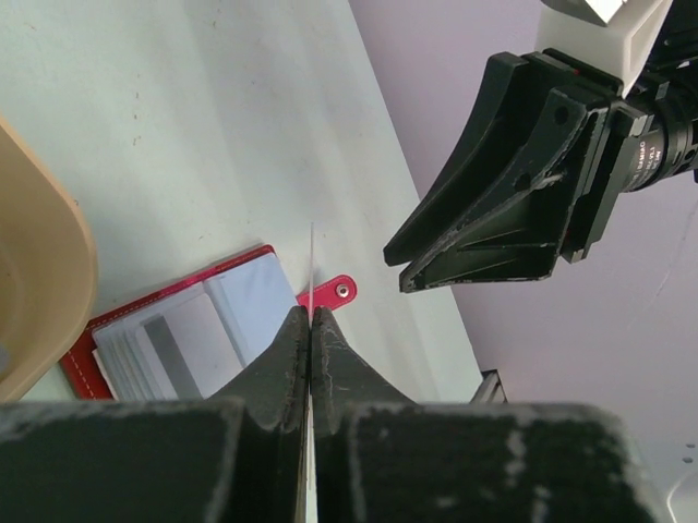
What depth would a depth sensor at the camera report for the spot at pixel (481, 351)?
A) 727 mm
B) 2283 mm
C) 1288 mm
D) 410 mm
A) 727 mm
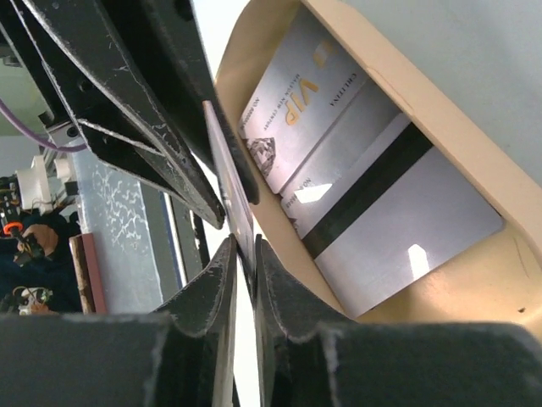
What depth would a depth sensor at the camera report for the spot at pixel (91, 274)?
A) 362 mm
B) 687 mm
B) 687 mm
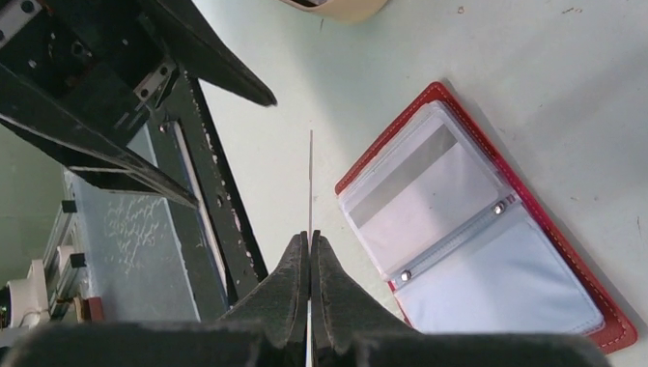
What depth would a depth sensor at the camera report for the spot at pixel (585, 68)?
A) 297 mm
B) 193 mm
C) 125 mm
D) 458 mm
B) 193 mm
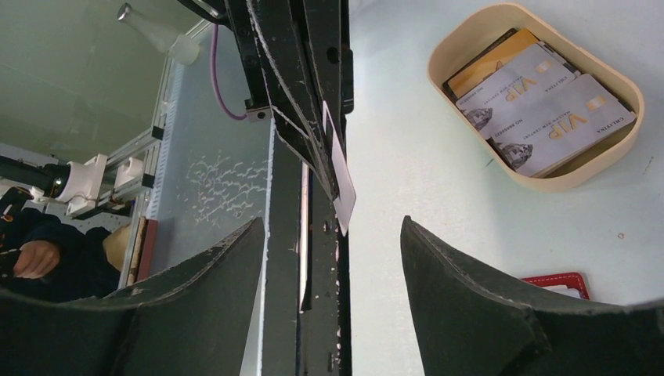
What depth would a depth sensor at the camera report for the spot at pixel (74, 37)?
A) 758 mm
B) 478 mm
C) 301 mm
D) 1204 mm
D) 1204 mm
